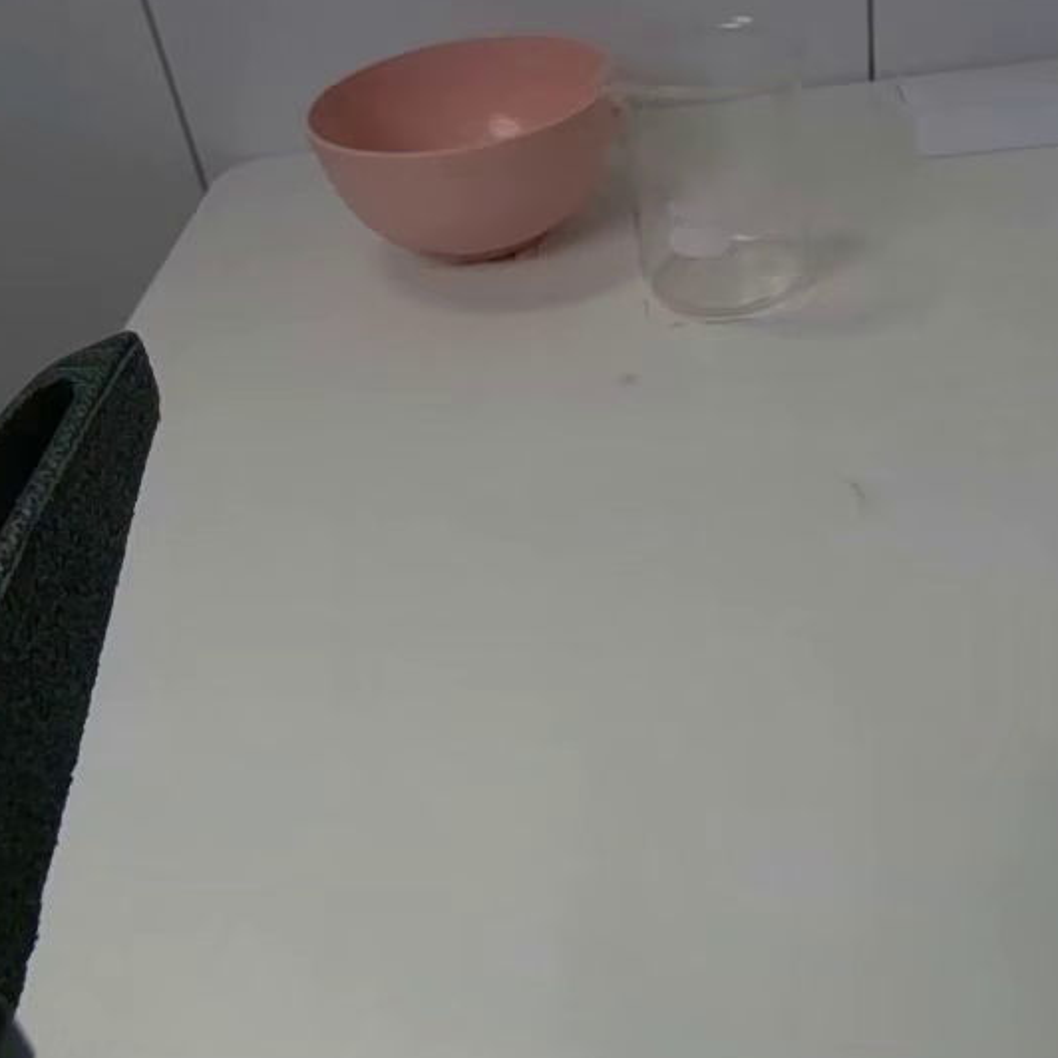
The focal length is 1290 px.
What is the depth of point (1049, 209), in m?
0.556
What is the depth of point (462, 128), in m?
0.663
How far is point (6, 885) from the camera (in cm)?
8.6
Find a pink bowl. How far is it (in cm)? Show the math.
Location: (476, 174)
Endpoints: (325, 166), (611, 133)
Size in pixels = √((611 - 325)² + (166 - 133)²) = 288 px
Physical size ≈ 12.9 cm
Distance from the camera = focal length · physical size / size in pixels = 1290 · 12.9 / 288 = 57.8 cm
